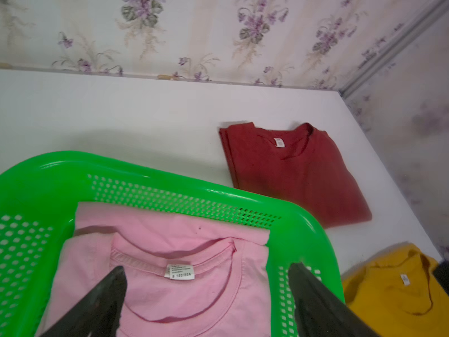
Camera distance of the basket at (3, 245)? A rough figure will do. Don't use digits.
eighteen centimetres
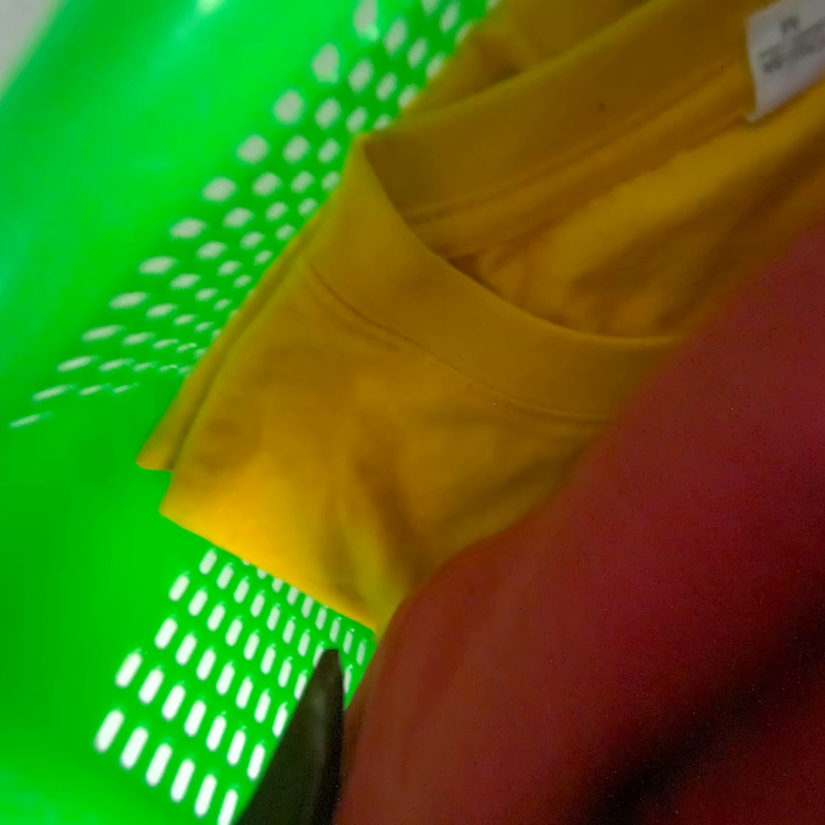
Camera distance of the bright green perforated plastic basket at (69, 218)? A rough figure will do. Don't use digits.
eight centimetres
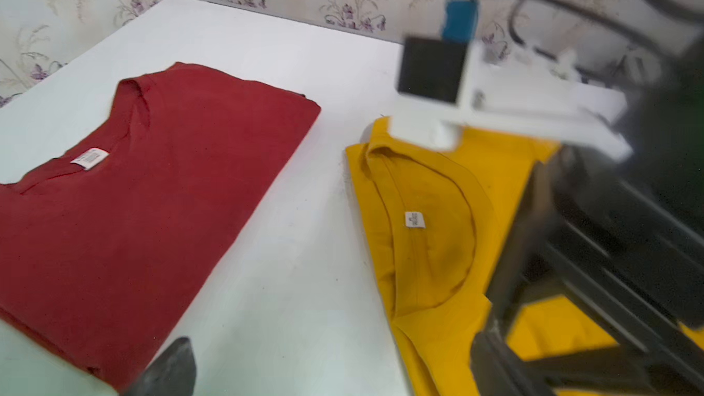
Camera distance of the small white neck label at (92, 157)? A rough figure will do. Don't use digits.
thirty-five centimetres
